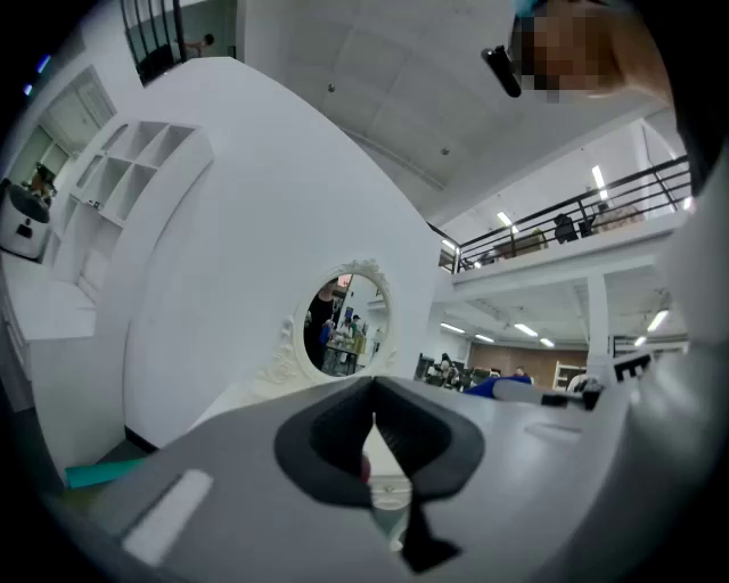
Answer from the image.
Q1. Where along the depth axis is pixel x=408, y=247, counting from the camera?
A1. 110.6 cm, roughly.

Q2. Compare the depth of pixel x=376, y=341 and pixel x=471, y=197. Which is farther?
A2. That's pixel x=471, y=197.

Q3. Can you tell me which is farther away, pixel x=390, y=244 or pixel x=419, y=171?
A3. That's pixel x=419, y=171.

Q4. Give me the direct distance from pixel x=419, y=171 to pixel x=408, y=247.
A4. ~425.2 cm

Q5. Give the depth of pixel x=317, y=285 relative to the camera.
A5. About 81.6 cm.

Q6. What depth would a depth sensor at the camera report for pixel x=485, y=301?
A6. 342.9 cm, roughly.

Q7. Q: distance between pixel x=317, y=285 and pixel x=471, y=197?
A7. My estimate is 436.6 cm.

